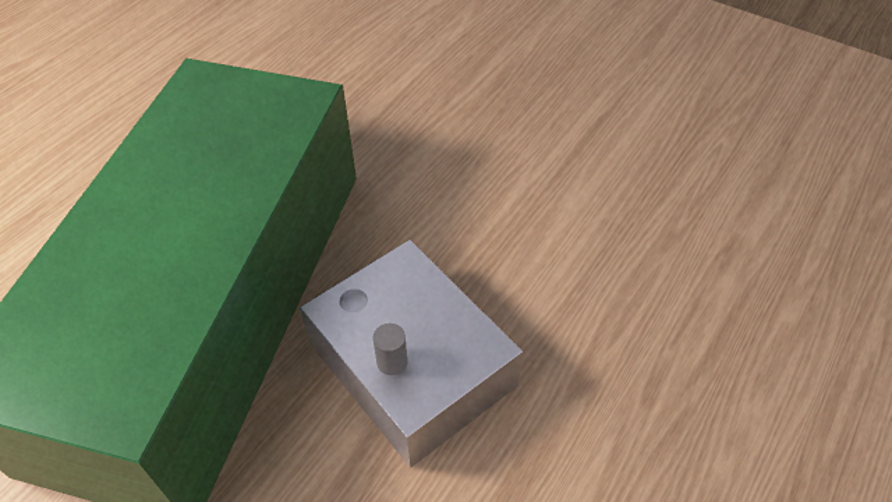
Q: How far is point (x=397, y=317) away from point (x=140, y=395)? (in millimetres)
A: 129 millimeters.
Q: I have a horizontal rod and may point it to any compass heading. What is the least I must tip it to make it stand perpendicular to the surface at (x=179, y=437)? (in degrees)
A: 0 degrees.
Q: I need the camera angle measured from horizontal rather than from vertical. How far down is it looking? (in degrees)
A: 52 degrees.
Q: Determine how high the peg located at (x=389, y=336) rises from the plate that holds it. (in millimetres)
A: 23 millimeters.
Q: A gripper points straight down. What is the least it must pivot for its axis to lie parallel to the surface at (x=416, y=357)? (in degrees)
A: 90 degrees.
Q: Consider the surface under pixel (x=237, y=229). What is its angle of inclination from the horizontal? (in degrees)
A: 0 degrees.
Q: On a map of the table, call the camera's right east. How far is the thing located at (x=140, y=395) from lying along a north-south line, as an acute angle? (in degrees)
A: 15 degrees.
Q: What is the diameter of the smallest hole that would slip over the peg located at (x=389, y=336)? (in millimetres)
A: 15 millimeters.
